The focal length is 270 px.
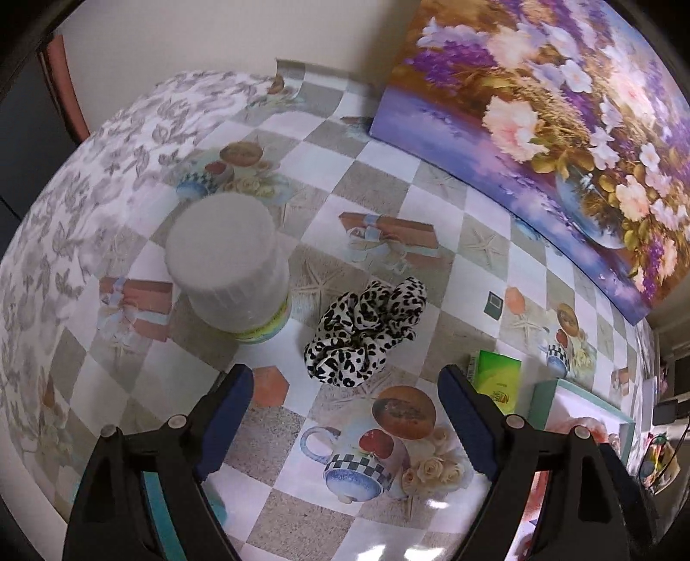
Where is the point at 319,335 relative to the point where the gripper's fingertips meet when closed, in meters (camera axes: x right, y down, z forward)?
(-0.016, -0.007, 0.052)

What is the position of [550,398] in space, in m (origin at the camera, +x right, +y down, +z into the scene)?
(0.190, 0.094, 0.174)

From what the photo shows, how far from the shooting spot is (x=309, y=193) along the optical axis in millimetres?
241

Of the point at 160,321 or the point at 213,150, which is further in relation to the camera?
the point at 213,150

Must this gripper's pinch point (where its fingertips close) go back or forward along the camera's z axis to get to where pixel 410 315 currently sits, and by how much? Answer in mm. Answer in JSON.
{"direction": "forward", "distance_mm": 40}

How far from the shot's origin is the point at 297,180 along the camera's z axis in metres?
0.245

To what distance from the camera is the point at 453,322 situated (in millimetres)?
217

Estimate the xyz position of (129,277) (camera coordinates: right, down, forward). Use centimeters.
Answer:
(-19.7, -1.7, 18.3)

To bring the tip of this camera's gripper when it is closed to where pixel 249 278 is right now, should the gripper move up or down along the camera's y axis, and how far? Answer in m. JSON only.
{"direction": "up", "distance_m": 0.042}

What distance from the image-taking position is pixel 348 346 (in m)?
0.167

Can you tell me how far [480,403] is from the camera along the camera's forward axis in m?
0.082

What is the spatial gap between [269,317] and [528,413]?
0.825ft

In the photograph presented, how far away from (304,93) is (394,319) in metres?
0.347

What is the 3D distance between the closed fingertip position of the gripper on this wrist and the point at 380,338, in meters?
0.043

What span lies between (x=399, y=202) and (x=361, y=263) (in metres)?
0.085

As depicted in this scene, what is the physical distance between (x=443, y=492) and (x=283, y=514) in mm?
129

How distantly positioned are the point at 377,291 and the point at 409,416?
0.099m

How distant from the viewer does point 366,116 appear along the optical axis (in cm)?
30.3

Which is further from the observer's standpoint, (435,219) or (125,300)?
(435,219)

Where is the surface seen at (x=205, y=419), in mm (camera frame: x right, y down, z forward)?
(-45, 41, 72)

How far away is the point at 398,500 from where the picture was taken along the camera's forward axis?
6.21 inches

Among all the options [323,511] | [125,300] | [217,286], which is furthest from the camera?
[125,300]

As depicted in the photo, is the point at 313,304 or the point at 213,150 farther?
the point at 213,150

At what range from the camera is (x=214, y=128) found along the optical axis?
262 millimetres

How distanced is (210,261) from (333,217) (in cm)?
15.7

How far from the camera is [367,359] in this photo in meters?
0.163

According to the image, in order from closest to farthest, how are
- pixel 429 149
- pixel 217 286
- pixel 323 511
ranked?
pixel 217 286
pixel 323 511
pixel 429 149
